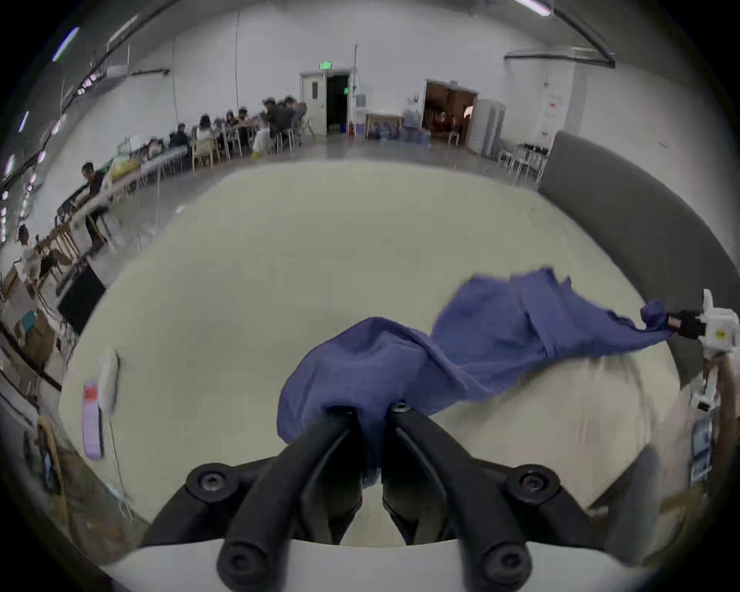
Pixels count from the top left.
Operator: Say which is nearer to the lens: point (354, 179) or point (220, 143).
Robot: Point (354, 179)
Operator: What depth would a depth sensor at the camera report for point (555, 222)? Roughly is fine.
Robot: 78 cm
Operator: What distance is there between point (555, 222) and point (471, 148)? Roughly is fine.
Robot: 642 cm
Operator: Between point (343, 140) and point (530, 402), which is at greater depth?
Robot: Point (343, 140)
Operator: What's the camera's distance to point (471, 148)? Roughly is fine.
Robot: 521 cm
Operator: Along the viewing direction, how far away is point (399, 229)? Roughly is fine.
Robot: 56 cm
